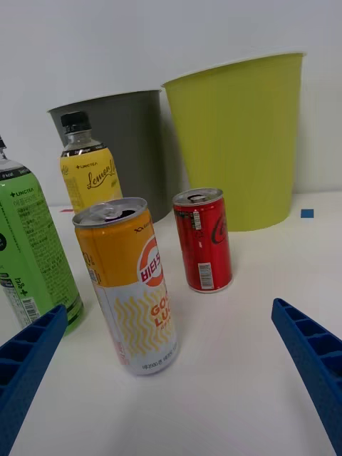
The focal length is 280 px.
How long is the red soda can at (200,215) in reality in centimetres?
11.3
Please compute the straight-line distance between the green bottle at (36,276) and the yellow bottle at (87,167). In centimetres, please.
13.1
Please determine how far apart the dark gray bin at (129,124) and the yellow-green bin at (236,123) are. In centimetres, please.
17.3
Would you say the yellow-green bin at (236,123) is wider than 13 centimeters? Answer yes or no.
Yes.
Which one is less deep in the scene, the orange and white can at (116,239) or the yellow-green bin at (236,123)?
orange and white can
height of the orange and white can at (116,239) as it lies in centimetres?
13.3
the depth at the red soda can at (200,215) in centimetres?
26.8
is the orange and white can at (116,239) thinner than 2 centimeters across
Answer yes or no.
No.
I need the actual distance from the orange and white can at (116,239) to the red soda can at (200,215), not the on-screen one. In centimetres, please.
11.4
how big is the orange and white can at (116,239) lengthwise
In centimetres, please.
13.6
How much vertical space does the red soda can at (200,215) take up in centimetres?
10.4
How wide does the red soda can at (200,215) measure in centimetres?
4.9
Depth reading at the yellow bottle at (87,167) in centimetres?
31.3
